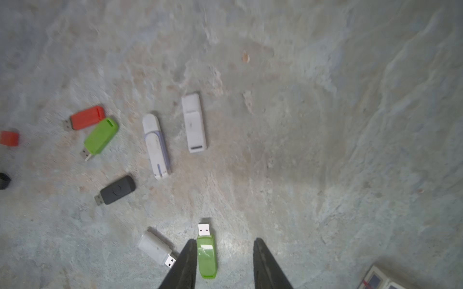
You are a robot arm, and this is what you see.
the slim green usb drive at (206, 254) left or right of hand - left
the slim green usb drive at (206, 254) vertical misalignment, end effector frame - down by 0.09 m
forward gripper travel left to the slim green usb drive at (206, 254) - 0.05 m
